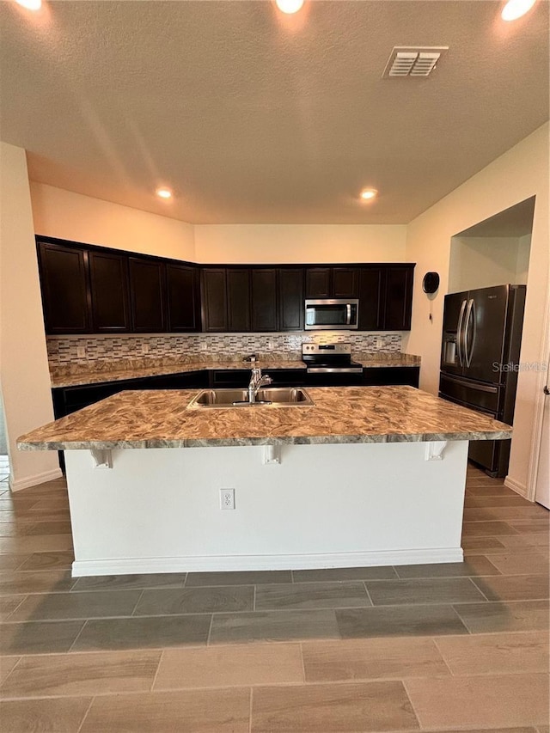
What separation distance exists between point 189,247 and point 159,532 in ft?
12.8

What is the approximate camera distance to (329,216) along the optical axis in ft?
13.9

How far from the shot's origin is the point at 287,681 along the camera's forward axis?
1229mm

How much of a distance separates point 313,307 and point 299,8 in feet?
10.3

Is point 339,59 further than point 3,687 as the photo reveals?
Yes

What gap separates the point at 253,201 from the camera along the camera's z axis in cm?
371

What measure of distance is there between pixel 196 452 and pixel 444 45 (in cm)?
254

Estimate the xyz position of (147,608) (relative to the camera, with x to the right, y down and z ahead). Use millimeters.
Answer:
(-638, 1211, 1562)

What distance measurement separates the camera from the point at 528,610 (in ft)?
5.02

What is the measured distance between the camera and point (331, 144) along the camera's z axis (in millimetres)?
2527

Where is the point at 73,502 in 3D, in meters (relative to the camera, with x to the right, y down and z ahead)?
(-1.13, 0.76, 1.75)

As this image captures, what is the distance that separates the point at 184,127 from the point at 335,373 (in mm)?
3071

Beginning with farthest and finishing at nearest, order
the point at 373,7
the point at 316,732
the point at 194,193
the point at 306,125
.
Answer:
the point at 194,193, the point at 306,125, the point at 373,7, the point at 316,732

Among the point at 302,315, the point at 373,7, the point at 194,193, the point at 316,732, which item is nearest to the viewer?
the point at 316,732

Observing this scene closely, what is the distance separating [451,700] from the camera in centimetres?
116

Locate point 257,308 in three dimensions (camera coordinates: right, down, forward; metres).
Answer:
(-0.25, -0.82, 4.48)

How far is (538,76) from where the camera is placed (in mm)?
1861

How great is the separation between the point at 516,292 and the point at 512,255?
1.36 m

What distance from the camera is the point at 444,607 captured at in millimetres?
1544

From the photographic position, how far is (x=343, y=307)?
14.6 feet

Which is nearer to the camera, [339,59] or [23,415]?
[339,59]

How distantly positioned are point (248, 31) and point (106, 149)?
5.25ft

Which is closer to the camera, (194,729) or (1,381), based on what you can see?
(194,729)
